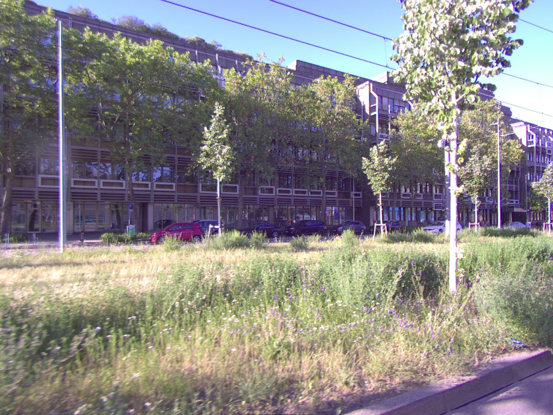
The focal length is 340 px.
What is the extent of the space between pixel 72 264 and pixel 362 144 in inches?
1529

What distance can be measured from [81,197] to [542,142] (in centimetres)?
8756

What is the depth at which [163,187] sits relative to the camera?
3672cm

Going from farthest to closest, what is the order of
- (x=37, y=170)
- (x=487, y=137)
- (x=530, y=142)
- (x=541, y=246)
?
(x=530, y=142), (x=487, y=137), (x=37, y=170), (x=541, y=246)

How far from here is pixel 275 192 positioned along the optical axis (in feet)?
143

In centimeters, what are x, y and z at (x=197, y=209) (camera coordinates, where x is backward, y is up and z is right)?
(-4779, -30, -1100)

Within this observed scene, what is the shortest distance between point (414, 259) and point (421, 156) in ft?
117

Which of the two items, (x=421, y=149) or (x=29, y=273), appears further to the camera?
(x=421, y=149)

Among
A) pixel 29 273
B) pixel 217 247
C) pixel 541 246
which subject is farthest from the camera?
pixel 217 247

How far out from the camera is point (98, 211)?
40.6m

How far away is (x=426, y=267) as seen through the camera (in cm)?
678

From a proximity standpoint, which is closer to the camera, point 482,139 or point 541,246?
point 541,246

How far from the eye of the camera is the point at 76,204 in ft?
130

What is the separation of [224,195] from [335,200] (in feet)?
54.6

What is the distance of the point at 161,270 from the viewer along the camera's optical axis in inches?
314

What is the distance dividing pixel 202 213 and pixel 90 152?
1709 cm

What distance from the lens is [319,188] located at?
47.0 metres

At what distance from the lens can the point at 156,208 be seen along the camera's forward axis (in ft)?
150

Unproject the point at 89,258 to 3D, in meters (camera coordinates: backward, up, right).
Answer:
(-11.30, -1.63, -6.18)

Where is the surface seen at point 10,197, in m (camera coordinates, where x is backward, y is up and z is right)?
(-31.06, 0.84, -24.11)

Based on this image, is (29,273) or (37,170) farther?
(37,170)

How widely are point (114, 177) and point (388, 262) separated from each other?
35688mm

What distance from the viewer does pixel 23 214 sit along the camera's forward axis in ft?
112
